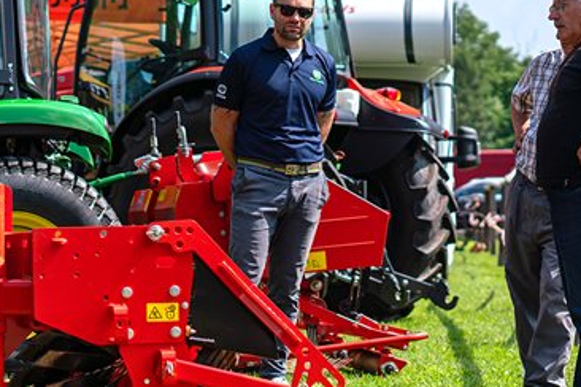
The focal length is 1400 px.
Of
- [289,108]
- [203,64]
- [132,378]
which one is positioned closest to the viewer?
[132,378]

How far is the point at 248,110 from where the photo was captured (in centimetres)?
587

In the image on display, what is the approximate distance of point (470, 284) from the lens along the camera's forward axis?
14.2 metres

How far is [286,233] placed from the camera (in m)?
6.02

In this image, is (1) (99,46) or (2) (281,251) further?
(1) (99,46)

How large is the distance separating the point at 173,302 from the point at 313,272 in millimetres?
2346

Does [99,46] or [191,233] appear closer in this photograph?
[191,233]

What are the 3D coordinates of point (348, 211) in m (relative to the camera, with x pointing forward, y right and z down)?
(6.98, 0.29, 0.09)

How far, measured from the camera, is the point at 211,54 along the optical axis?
913cm

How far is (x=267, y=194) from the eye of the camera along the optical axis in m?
5.84

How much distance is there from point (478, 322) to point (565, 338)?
375 cm

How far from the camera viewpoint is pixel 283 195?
588 cm

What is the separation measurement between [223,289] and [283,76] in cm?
122

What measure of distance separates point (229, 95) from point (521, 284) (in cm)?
169

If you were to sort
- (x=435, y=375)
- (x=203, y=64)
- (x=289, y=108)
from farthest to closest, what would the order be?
(x=203, y=64), (x=435, y=375), (x=289, y=108)

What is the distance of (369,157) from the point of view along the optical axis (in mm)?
9263

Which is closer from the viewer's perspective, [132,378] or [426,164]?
[132,378]

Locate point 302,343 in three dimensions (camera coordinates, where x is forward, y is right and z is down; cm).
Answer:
(512, 4, 55)

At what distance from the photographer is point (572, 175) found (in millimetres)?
5708

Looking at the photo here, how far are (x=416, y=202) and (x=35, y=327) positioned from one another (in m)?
4.85

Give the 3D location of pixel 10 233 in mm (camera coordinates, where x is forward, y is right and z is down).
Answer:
(4893, -984, 142)

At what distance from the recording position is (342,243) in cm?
697

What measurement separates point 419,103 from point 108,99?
21.5 ft
